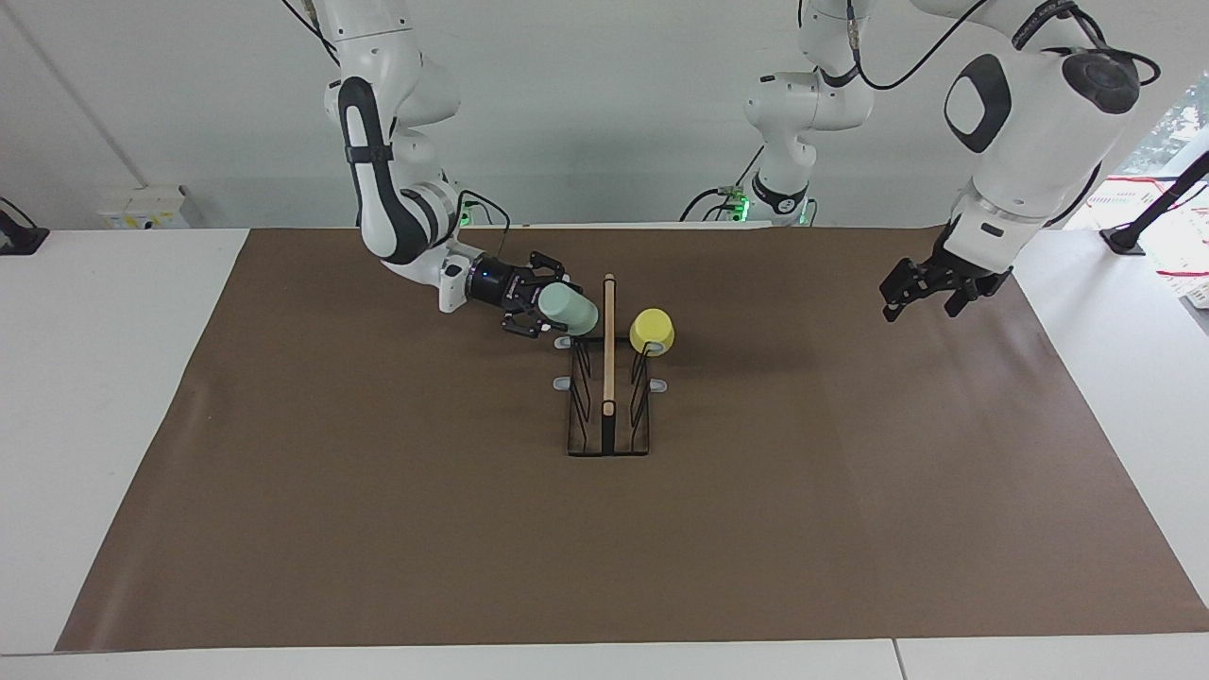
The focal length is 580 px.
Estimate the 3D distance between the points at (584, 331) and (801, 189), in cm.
66.1
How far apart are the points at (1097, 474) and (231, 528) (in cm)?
136.1
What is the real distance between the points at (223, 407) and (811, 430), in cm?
99.2
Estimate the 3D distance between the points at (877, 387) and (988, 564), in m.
0.310
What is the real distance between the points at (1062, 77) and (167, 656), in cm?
120.7
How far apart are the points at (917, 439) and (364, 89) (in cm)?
100.0
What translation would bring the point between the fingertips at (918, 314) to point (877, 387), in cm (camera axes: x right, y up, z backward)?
5.3, -11.8, -23.1
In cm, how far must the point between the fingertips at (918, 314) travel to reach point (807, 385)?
27.0
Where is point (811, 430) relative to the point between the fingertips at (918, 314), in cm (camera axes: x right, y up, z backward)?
-8.0, -18.6, -18.4
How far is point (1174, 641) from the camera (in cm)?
80.5
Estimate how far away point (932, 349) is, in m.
1.076
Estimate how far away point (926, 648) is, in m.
0.787
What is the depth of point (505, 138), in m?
1.766
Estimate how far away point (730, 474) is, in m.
0.927
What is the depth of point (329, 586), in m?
0.821
